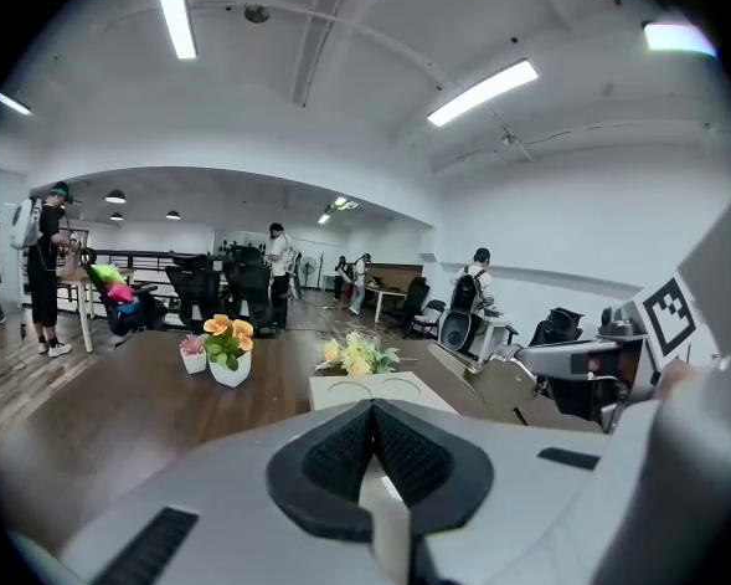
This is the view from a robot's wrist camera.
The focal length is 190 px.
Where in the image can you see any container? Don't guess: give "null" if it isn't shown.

(371, 389)

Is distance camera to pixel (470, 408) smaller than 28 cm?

No

